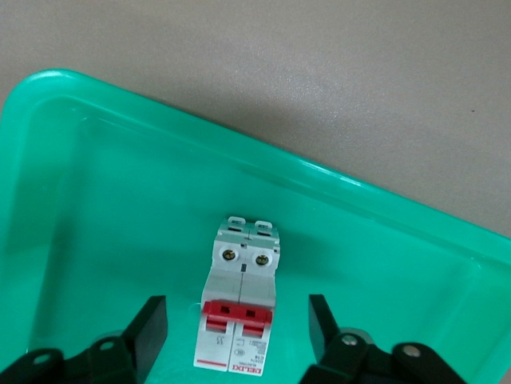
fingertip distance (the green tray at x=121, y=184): 11 cm.
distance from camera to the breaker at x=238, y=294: 15 cm.
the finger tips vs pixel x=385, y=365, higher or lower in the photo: Higher.
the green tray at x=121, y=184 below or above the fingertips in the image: Above.
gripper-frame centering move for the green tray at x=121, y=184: 8 cm to the left and 6 cm up.
